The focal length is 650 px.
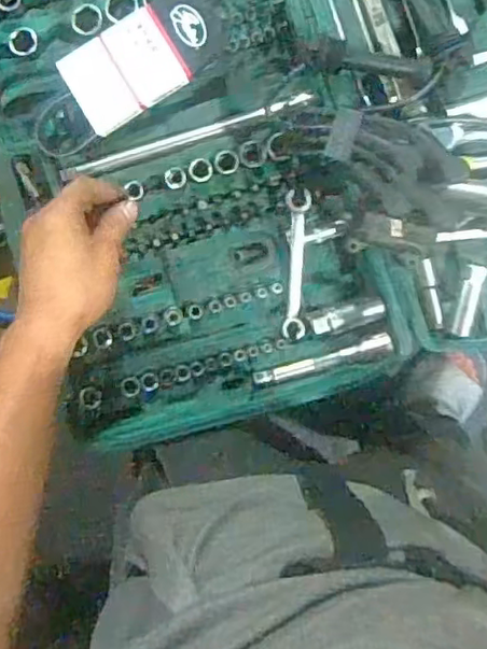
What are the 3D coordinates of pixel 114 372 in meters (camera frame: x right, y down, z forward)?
(-0.121, 0.041, 0.614)

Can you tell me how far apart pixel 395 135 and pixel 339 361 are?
0.710 feet

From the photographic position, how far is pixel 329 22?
57.8cm

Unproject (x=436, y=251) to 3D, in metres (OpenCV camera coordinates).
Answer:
(0.172, -0.073, 0.632)

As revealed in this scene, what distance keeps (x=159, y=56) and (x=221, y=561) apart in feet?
1.324

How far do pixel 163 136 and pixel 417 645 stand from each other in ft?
1.407

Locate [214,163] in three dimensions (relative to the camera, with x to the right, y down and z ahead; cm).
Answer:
(-2.6, -15.2, 59.3)

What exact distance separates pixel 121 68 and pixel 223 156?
0.410ft

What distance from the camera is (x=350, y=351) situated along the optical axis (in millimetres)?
624

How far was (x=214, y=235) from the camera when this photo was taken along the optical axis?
612 mm

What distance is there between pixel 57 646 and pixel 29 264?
24.3cm

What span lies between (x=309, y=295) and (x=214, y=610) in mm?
299

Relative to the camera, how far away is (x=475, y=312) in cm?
63.3

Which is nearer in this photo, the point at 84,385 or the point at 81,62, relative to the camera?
the point at 81,62

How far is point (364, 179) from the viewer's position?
509 millimetres

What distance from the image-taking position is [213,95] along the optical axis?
589 mm

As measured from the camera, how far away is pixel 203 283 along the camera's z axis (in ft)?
2.012

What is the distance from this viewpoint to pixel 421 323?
638 mm

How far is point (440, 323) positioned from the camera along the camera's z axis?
0.643m

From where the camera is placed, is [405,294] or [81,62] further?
[405,294]
